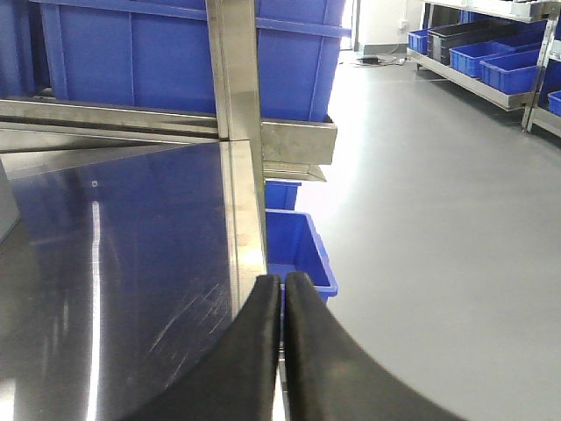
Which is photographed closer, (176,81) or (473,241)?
(176,81)

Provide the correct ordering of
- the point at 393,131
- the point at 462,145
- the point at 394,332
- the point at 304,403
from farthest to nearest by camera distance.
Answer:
the point at 393,131, the point at 462,145, the point at 394,332, the point at 304,403

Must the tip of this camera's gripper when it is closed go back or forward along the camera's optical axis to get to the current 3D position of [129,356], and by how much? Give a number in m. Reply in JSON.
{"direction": "forward", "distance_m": 0.179}

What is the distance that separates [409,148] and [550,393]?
1719 millimetres

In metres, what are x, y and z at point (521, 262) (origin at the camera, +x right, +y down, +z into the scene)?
(0.914, 0.253, 1.668)

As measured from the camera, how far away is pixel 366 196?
216.3cm

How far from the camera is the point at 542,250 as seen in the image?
173.9 cm

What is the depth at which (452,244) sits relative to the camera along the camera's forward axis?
5.867 ft

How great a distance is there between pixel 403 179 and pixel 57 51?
6.294 ft

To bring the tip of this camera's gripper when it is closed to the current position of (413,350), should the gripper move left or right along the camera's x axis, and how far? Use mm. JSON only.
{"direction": "right", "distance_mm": 397}

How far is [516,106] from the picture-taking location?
2.910 m

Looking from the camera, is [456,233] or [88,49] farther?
[456,233]

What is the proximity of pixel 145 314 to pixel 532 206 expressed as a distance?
2124mm

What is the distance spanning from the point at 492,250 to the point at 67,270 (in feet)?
5.625

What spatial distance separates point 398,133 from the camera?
2.905 metres

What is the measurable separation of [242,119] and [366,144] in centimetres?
220.7

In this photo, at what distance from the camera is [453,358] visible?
128.1 cm

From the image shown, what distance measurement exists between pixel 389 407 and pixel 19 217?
1.631 ft

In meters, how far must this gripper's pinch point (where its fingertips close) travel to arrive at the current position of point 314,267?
1.093

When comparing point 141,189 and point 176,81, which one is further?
point 176,81

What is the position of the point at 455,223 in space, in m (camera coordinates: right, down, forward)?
(0.771, 0.119, 1.928)

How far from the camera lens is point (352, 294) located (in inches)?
60.36

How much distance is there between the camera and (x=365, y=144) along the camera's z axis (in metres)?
2.764

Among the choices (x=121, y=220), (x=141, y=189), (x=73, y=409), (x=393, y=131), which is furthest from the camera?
(x=393, y=131)

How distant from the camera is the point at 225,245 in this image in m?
0.419

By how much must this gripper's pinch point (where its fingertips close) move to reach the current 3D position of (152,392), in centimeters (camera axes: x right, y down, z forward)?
(-8.0, 9.3, 15.4)

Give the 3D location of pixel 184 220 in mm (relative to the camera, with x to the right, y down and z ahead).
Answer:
(-102, 26, 460)
